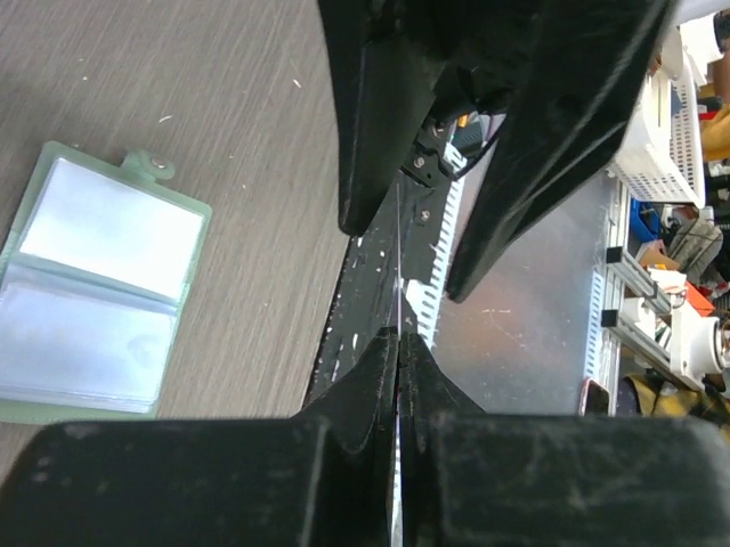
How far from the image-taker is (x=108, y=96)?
335mm

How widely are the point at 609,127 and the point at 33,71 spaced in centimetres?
32.8

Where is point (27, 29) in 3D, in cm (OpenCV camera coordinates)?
(-20.1, -14.6, 30.9)

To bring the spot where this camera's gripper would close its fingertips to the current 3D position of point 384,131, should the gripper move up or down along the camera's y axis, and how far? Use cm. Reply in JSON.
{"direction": "up", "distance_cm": 6.7}

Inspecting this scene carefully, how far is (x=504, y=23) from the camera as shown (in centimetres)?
14.4

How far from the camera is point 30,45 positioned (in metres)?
0.310

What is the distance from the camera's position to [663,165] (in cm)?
73.8

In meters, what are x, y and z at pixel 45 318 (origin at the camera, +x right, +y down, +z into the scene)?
(-0.177, 0.025, 0.287)

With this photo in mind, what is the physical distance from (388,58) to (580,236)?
2.295ft

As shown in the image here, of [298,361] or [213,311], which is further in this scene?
[298,361]

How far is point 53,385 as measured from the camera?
286mm

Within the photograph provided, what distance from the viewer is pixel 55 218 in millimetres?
302

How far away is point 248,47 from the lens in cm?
40.7

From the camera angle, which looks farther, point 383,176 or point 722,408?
point 722,408

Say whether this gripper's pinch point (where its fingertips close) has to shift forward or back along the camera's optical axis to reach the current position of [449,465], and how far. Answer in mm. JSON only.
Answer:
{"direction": "back", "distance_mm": 117}

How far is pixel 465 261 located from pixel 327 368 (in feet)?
0.957

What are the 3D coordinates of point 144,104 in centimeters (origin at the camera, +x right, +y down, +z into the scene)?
(-15.0, -11.6, 34.9)

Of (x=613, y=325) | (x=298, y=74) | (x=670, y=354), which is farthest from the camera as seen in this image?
(x=670, y=354)

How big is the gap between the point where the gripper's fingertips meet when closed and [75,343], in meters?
0.228

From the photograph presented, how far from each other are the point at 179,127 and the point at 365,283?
0.661ft

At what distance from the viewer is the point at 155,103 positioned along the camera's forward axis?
354 mm

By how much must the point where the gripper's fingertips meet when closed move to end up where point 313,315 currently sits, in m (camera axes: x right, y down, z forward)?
(-0.052, 0.016, 0.272)

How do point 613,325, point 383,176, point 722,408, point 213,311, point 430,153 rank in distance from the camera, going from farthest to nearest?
point 722,408 > point 613,325 > point 430,153 > point 213,311 > point 383,176

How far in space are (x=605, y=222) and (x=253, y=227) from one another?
2.202 feet

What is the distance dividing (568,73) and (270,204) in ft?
1.057

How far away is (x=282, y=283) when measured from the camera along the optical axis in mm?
406

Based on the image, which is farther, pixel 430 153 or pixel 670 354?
pixel 670 354
